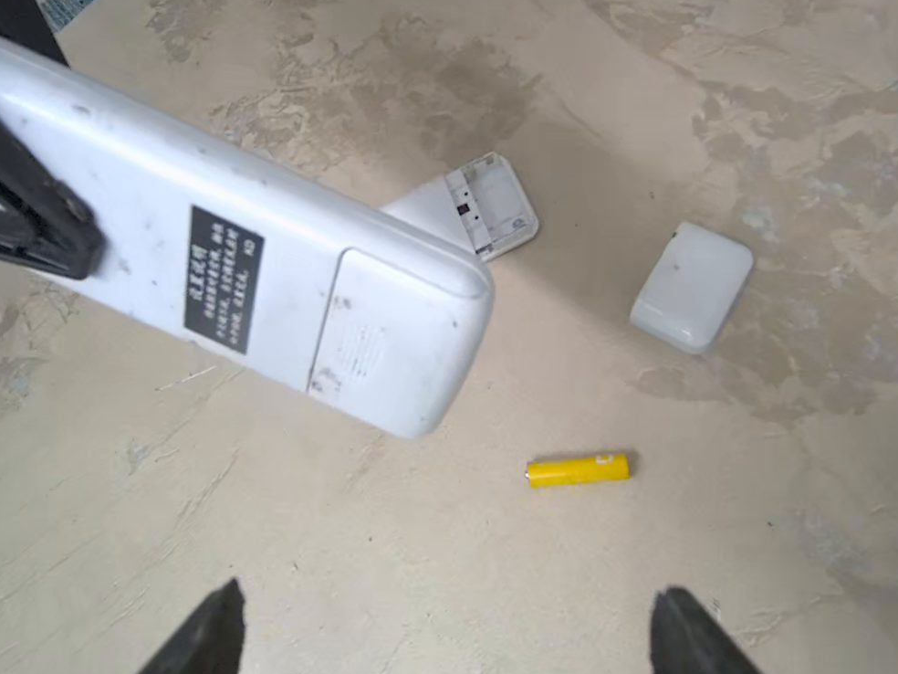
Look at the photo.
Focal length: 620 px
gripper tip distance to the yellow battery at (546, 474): 18.0 cm
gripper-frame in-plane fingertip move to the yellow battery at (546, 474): 4.5 cm right, 10.2 cm down
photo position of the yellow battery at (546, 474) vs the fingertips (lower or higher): higher
